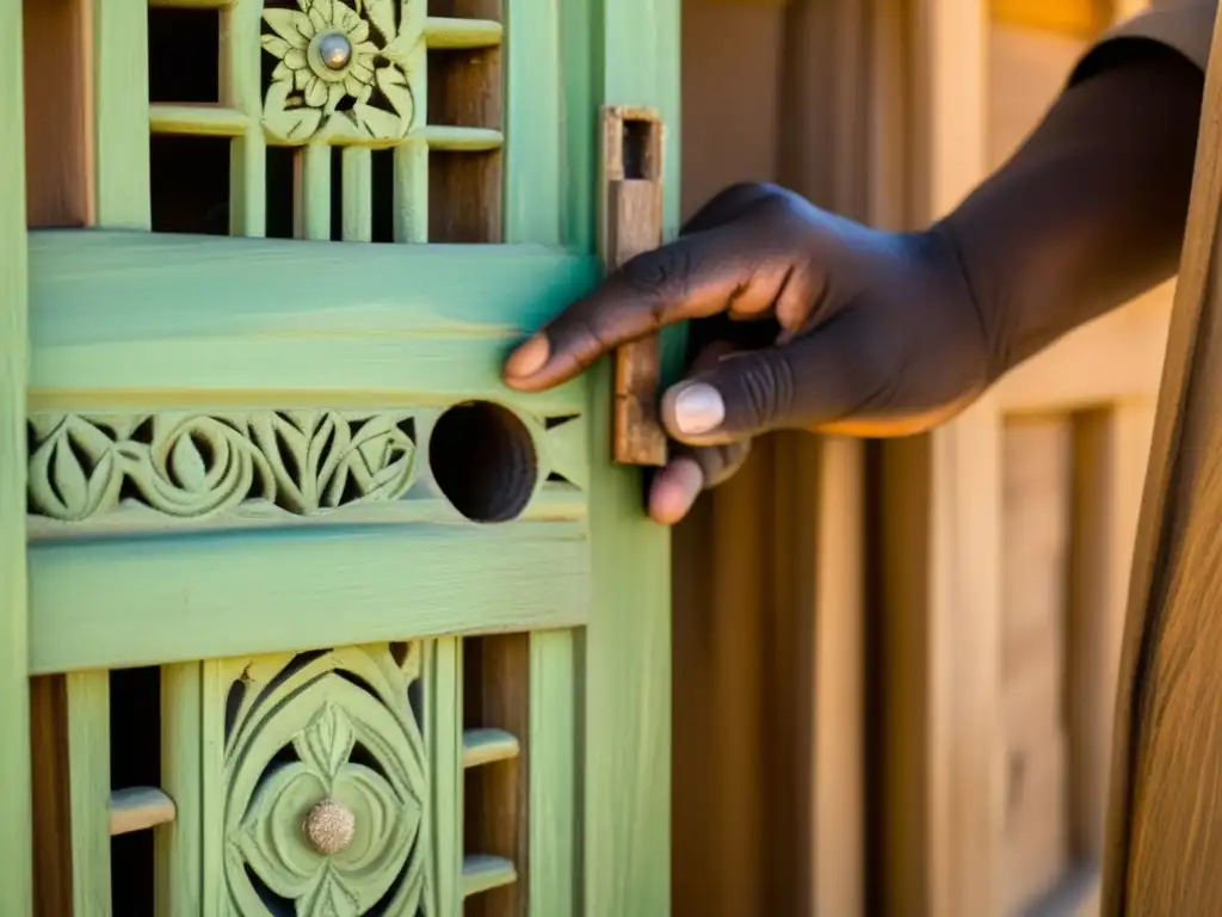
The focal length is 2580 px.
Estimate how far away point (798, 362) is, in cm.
99.2
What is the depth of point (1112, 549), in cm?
133.1
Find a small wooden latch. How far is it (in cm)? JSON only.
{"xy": [618, 247], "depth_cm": 98.4}
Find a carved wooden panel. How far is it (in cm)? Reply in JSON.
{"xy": [297, 466], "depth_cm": 90.5}
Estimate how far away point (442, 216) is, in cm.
100.6
